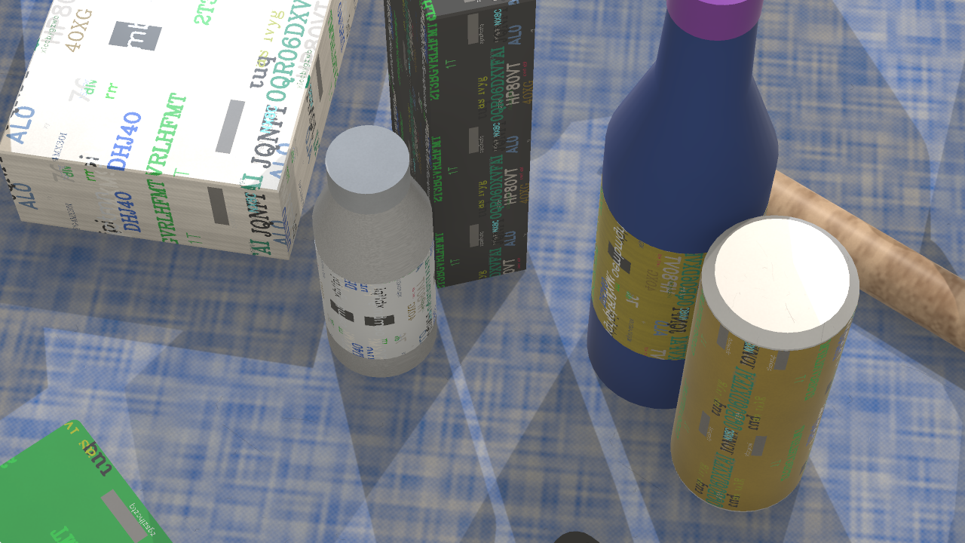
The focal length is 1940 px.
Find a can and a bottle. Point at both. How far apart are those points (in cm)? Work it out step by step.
Can: at (761, 360), depth ≈ 64.5 cm
Bottle: at (375, 255), depth ≈ 70.5 cm
Difference across the image ≈ 13.6 cm
Depth difference = 70.5 - 64.5 = 6.0 cm
Total distance = √(difference across the image² + depth difference²) = √(13.6² + 6.0²) = 14.9 cm
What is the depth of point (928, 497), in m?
0.751
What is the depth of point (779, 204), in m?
0.795
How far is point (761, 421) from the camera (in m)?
0.680
